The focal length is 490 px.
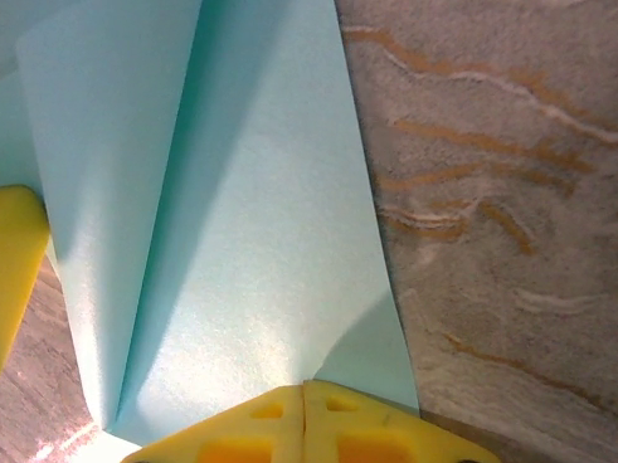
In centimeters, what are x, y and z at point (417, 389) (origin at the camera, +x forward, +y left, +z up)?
(7.9, -1.7, -2.5)

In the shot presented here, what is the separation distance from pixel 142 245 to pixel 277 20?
0.053 metres

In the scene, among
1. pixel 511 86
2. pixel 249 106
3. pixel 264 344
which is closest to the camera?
pixel 511 86

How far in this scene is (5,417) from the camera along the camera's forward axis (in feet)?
0.722

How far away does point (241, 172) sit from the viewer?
8.0 centimetres

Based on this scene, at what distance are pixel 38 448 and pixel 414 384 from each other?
201mm

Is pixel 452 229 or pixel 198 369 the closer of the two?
pixel 452 229

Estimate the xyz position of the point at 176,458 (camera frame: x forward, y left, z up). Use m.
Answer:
(0.066, 0.018, -0.030)

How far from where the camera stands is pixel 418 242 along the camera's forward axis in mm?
68

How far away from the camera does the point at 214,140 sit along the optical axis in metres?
0.080

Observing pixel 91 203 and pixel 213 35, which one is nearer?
pixel 213 35

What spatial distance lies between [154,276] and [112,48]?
47mm

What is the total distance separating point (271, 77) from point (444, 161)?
0.028 metres

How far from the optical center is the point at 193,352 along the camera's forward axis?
10.7cm

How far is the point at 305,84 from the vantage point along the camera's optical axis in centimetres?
6.8

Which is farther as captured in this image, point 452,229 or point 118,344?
point 118,344

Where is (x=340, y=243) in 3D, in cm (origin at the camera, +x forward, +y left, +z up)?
(7.6, -0.5, -0.2)

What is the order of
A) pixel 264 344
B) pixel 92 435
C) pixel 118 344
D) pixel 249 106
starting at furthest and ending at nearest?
1. pixel 92 435
2. pixel 118 344
3. pixel 264 344
4. pixel 249 106

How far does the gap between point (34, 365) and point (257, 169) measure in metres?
0.142

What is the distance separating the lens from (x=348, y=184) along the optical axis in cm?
7.1

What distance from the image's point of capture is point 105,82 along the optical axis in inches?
3.07

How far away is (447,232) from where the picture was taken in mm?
65
